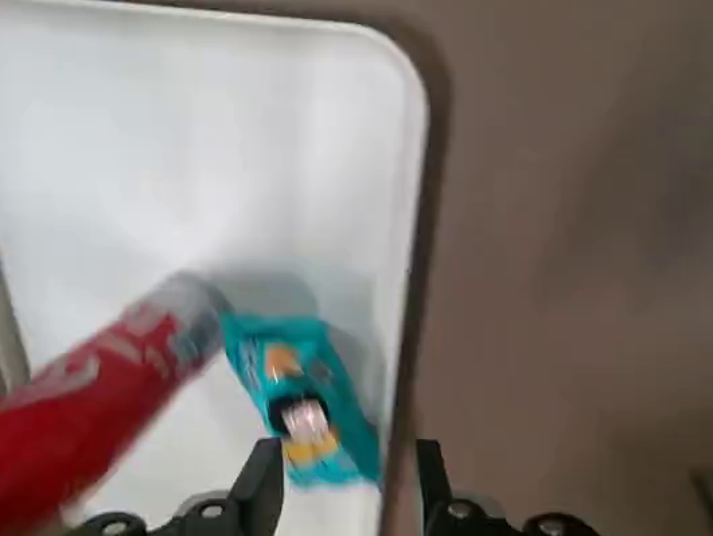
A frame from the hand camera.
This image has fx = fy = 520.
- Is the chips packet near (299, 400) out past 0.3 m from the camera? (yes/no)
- No
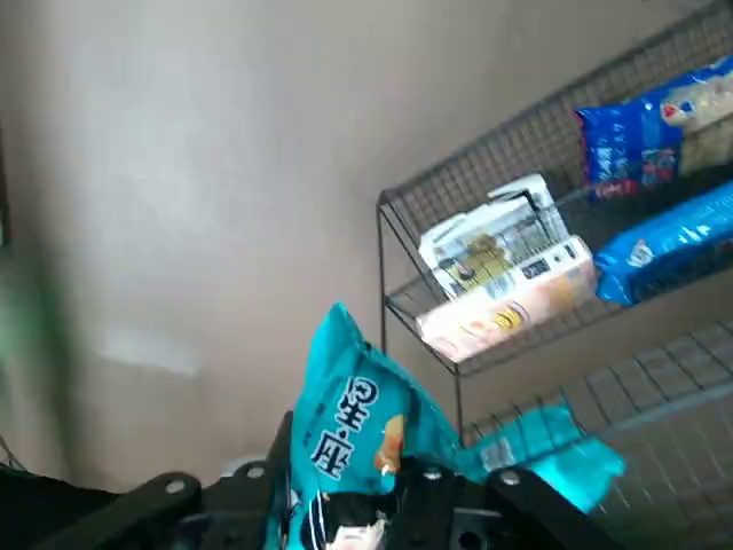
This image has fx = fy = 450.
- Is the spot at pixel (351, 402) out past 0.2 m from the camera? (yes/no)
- No
